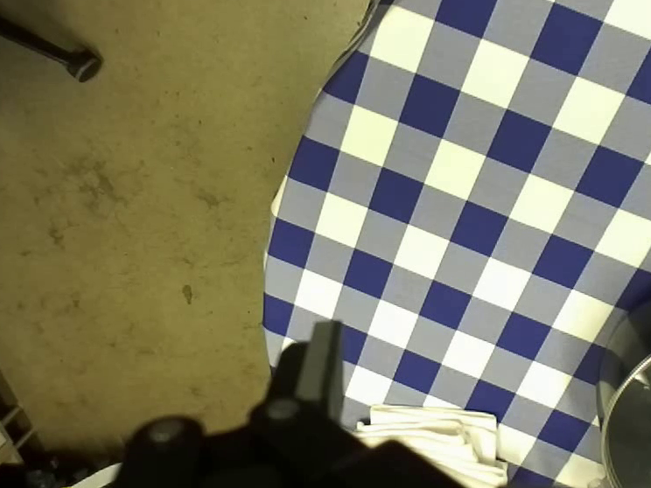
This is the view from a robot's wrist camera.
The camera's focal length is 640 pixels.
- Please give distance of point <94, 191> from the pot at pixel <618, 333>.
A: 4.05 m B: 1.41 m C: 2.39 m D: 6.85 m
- B
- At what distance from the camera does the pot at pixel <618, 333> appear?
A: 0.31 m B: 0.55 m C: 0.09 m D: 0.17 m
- B
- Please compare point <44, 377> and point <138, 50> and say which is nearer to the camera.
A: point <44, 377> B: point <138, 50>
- B
